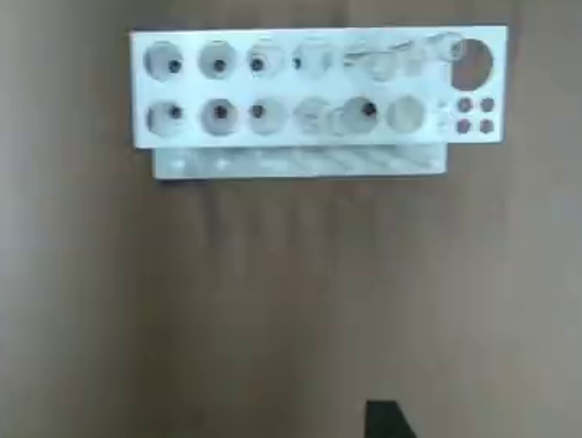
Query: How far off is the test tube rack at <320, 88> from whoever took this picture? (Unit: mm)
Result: 378 mm.
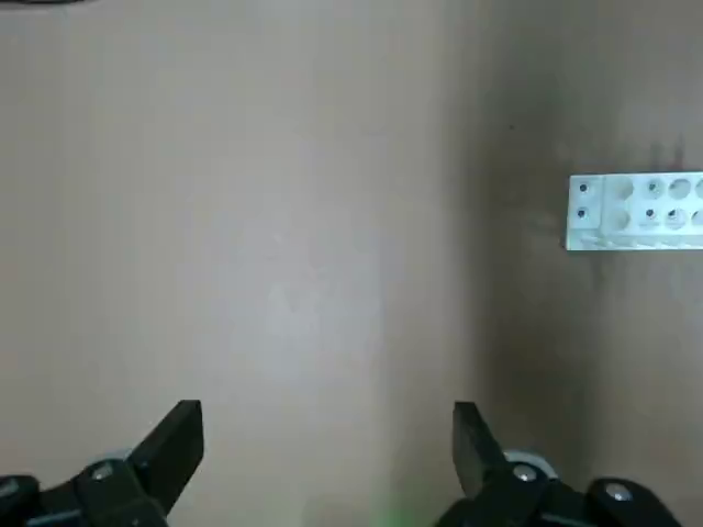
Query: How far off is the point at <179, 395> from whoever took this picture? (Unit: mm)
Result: 663 mm.
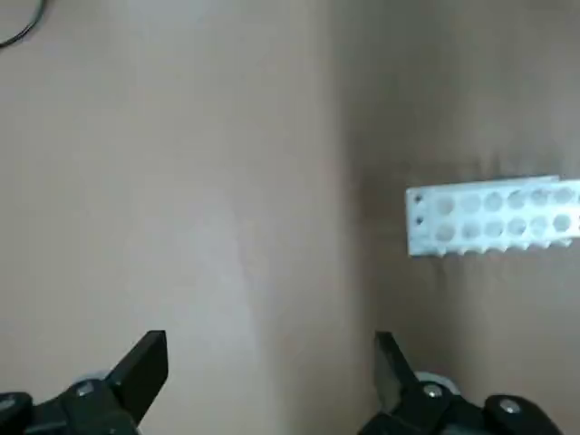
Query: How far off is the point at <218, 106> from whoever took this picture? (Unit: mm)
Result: 510 mm.
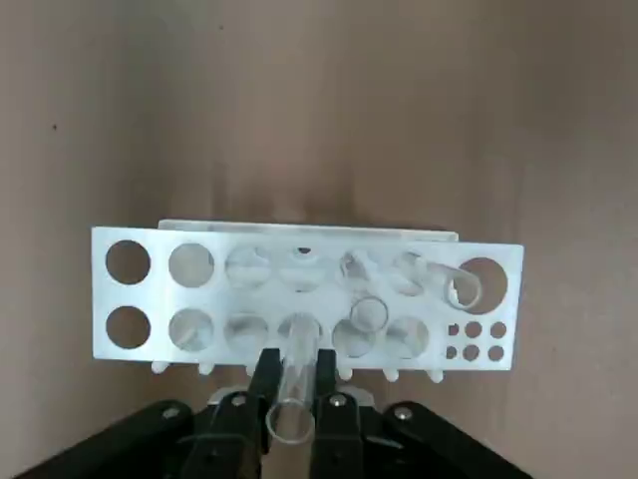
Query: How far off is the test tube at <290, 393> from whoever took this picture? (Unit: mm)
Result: 126 mm.
